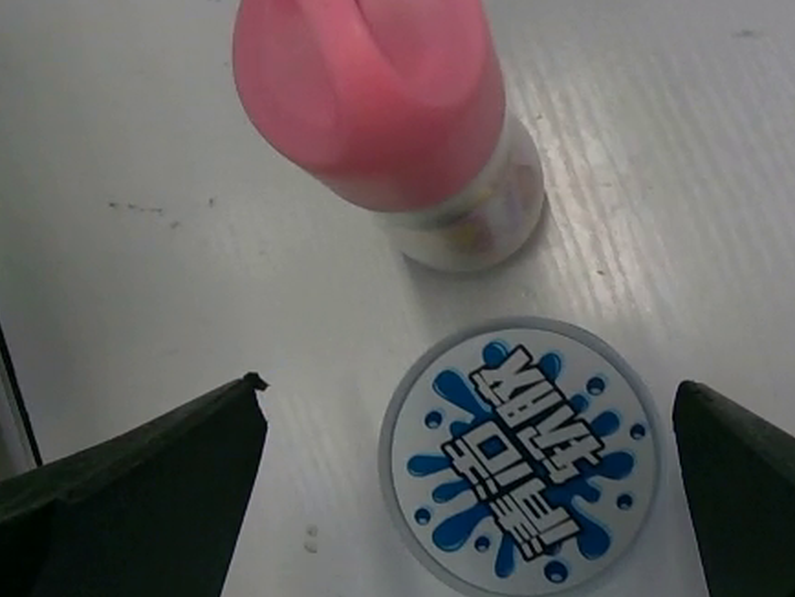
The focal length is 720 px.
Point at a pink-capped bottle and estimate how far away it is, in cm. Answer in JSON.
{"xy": [365, 63], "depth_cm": 10.1}
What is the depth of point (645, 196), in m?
0.22
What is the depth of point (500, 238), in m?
0.20
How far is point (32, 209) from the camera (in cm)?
24.9
